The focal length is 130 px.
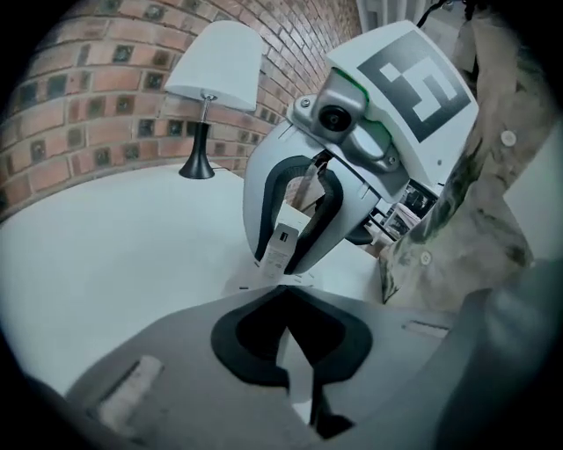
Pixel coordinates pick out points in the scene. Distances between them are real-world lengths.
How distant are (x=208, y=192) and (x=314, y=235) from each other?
0.786 feet

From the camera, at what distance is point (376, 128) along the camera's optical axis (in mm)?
77

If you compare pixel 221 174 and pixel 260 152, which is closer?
pixel 260 152

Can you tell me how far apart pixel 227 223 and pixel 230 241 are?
0.039 metres

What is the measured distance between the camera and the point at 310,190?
67.55 inches

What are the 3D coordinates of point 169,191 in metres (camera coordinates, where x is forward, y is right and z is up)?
(0.211, -0.221, 0.062)

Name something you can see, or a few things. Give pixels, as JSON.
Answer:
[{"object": "brick wall", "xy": [79, 105]}]

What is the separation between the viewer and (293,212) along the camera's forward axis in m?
0.308

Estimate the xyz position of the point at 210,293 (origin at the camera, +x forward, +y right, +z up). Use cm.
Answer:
(11.2, -7.0, -6.9)

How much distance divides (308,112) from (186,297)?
19.3 cm

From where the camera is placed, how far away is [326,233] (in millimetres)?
112

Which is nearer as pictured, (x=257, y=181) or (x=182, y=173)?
(x=257, y=181)

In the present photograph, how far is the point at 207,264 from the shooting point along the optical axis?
0.134 meters

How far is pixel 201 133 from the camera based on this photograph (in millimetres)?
250

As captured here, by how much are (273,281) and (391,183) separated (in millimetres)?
136

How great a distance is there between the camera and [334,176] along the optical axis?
102 millimetres

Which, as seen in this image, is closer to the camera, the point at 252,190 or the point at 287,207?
the point at 252,190

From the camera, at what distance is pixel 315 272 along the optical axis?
0.595 feet
